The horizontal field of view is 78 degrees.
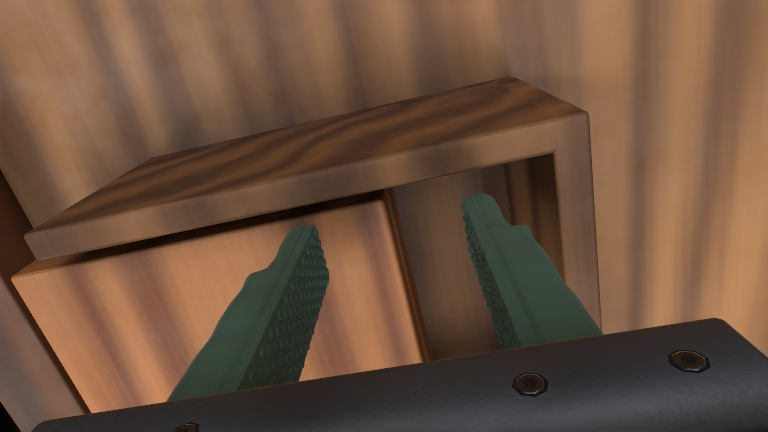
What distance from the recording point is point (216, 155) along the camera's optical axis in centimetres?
24.9

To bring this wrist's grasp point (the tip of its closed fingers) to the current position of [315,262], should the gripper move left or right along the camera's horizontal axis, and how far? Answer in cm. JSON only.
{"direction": "left", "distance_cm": 2.8}

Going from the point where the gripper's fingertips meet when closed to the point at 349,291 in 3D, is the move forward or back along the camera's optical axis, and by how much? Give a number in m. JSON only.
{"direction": "forward", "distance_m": 0.029}

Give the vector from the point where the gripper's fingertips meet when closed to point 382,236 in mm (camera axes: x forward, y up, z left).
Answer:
(19, 0, 4)

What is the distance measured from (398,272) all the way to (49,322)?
0.539 feet

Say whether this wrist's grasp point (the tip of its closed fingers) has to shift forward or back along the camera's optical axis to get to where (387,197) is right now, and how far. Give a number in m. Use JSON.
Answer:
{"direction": "forward", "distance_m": 0.038}

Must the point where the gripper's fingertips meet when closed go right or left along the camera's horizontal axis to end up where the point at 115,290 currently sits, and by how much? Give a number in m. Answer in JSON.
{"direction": "left", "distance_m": 0.125}

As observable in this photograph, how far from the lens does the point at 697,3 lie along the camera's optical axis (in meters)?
0.255

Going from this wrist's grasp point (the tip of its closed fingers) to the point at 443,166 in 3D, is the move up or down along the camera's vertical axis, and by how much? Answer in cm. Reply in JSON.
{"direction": "up", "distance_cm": 2.7}

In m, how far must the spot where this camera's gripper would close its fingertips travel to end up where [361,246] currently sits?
0.025

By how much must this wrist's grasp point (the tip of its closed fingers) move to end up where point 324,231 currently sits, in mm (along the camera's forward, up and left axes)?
(18, 2, 29)

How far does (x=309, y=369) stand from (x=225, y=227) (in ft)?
0.263

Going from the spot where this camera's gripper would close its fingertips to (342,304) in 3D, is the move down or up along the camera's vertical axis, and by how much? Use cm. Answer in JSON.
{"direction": "down", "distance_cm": 3.1}

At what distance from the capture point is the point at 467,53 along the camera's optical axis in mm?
265

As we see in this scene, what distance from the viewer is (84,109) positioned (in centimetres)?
27.8

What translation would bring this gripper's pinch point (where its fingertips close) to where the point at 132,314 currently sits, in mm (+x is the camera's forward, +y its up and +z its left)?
(35, -37, 120)

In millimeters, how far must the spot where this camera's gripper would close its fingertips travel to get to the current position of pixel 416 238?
117

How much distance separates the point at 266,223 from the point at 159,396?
0.113 meters

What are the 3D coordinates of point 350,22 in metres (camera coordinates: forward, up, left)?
(0.260, 0.105, 0.018)

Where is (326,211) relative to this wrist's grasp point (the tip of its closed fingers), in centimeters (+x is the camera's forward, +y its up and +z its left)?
(1.5, 1.1, 2.8)
